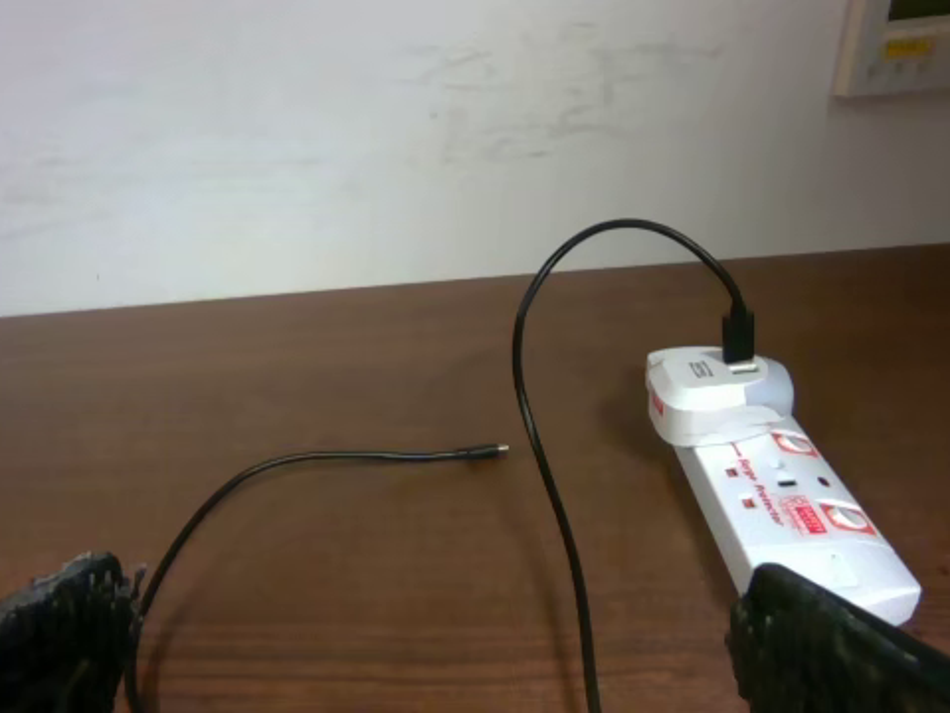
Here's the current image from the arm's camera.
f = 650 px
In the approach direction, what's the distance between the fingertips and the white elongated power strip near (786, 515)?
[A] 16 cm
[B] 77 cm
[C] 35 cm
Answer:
A
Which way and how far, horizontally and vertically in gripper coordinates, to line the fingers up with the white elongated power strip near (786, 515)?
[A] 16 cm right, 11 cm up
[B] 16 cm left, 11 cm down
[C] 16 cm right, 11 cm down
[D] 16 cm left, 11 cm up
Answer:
C
